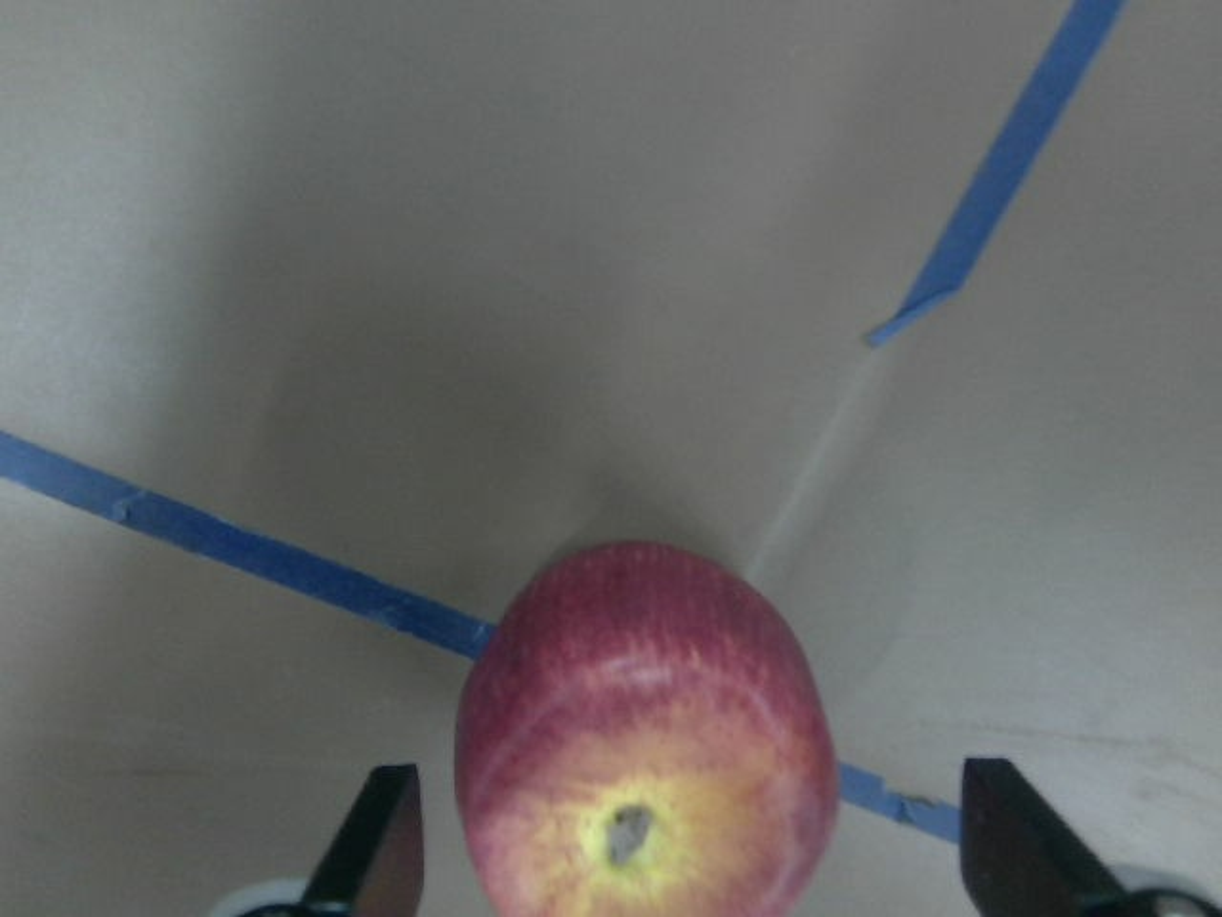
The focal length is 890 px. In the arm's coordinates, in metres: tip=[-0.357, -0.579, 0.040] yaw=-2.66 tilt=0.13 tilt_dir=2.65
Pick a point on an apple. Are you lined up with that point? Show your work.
Apple: pixel (646, 763)
Where the gripper would land: (684, 779)
Gap right in the picture ≈ -0.008 m
Gap up in the picture ≈ 0.011 m
Picture right, in the arm's axes = (cos(yaw), sin(yaw)) = (cos(-2.66), sin(-2.66)) = (-0.886, -0.463)
Picture up, in the arm's axes = (-sin(yaw), cos(yaw)) = (0.463, -0.886)
Move = gap right · picture right + gap up · picture up = -0.008 · (-0.886, -0.463) + 0.011 · (0.463, -0.886) = (0.012, -0.006) m
Goal = tip + move = (-0.357, -0.579) + (0.012, -0.006) = (-0.345, -0.585) m
Length of the move = √(0.012² + (-0.006)²) = 0.013 m
Lined up (within 0.02 m)? 0.013 < 0.02, so yes
